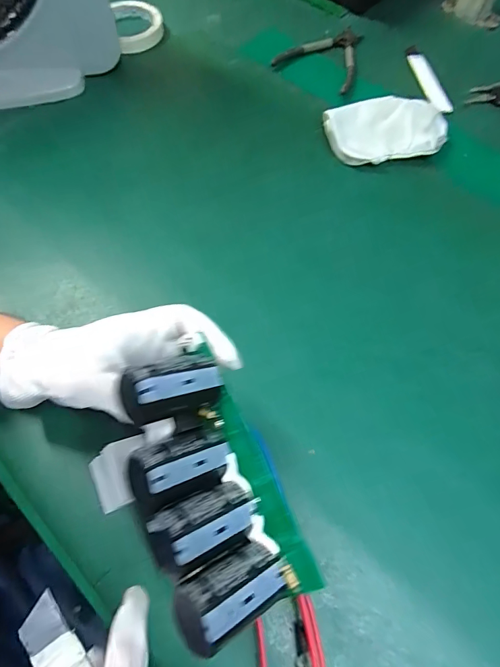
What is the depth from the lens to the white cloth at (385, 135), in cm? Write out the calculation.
Edges: (326, 139), (446, 119)
Real span parallel to the image plane ≈ 13.9 cm
Span in pixels = √((446 - 326)² + (139 - 119)²) = 122 px
Focal length ≈ 400 px
Depth = focal length · real span / span in pixels = 400 · 13.9 / 122 = 45.6 cm
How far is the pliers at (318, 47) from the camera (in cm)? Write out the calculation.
Edges: (274, 57), (351, 89)
Real span parallel to the image plane ≈ 11.1 cm
Span in pixels = √((351 - 274)² + (89 - 57)²) = 83 px
Depth = focal length · real span / span in pixels = 400 · 11.1 / 83 = 53.5 cm
